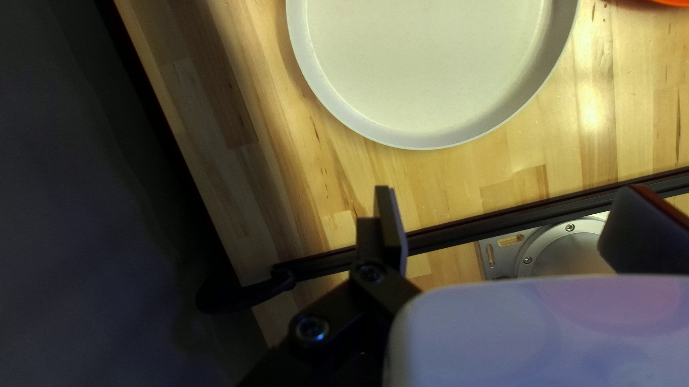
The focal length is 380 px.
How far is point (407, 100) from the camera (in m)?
0.374
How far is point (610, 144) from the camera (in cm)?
38.7
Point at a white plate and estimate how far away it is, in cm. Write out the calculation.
Position in the image: (431, 65)
Endpoints: (303, 74), (549, 74)
Size in the image = 549 − 303 = 246 px
Real size ≈ 22.2 cm
Distance from the camera = focal length × real size / size in the image = 380 × 22.2 / 246 = 34.3 cm
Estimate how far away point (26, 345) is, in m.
0.309
